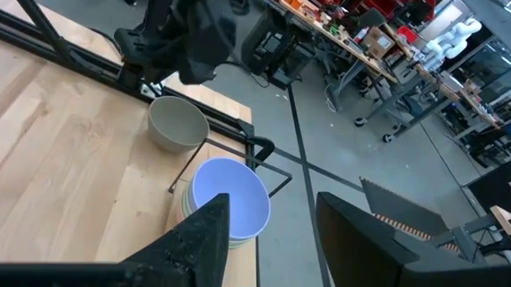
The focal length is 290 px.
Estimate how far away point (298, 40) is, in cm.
290.4
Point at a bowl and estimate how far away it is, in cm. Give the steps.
Location: (177, 125)
Edges: (153, 102), (196, 146)
Span in the image = √((196 - 153)² + (146 - 102)²) = 62 px
Real span ≈ 14.4 cm
Depth = focal length · real span / span in the image = 290 · 14.4 / 62 = 67.4 cm
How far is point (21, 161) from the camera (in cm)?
50.5
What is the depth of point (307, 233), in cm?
207.5
